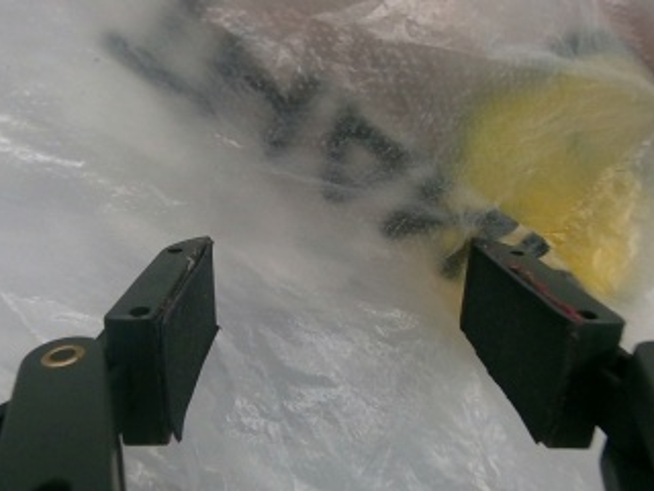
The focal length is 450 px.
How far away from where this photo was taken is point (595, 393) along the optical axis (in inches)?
2.85

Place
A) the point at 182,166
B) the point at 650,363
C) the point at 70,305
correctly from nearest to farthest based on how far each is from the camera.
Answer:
1. the point at 650,363
2. the point at 70,305
3. the point at 182,166

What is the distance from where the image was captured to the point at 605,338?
0.071 metres

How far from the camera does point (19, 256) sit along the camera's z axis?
125mm

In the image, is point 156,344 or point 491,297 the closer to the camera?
point 156,344

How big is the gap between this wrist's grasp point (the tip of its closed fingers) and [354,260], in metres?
0.044

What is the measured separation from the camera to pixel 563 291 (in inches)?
3.19

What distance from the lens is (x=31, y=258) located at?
12.5 cm

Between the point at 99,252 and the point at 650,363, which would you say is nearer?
the point at 650,363

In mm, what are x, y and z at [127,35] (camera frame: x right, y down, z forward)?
(-90, -95, 194)

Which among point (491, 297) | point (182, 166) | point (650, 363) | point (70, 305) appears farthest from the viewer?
point (182, 166)

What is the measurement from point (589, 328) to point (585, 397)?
0.039ft

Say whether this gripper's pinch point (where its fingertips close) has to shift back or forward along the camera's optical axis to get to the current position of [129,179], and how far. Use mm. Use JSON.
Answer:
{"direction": "forward", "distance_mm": 35}

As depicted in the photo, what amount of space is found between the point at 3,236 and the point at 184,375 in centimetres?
9.2

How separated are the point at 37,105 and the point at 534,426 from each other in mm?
192

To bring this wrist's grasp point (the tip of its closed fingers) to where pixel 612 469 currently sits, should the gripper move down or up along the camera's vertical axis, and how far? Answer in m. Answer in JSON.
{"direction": "down", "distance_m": 0.025}

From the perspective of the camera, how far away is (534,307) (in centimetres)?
8.1

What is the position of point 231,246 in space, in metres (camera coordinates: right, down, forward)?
(-0.032, 0.000, 0.147)

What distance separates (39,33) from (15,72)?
0.030 meters

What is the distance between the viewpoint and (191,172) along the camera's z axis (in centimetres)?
15.5

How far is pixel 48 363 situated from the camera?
6.1 cm

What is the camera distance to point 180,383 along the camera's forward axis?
0.075 m

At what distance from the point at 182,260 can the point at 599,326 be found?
0.238 ft

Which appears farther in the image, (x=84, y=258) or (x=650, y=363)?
(x=84, y=258)

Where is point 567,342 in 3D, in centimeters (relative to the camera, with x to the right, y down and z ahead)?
(3.8, 1.5, 7.2)

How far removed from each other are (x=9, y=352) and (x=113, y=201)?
55mm

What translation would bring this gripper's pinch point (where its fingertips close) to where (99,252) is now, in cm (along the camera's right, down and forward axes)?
(-7.1, -0.5, 1.5)
